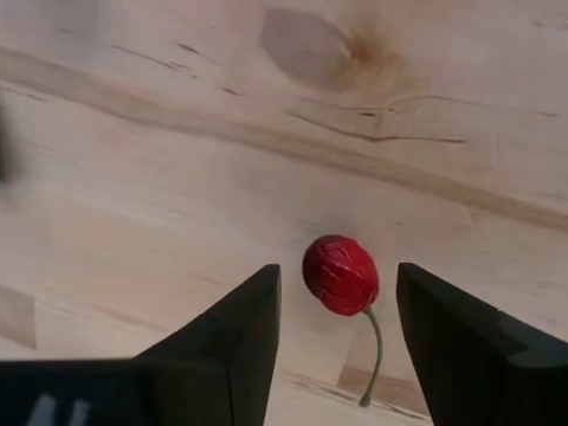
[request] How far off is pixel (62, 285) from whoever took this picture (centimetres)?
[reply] 15.6
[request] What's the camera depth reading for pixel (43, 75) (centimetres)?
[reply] 12.2
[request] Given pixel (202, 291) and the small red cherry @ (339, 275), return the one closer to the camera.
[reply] small red cherry @ (339, 275)
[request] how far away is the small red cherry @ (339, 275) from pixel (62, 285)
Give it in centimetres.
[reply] 11.4
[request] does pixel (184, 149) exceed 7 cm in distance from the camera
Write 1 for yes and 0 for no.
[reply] 1
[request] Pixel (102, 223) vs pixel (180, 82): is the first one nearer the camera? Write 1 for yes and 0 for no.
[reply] 0
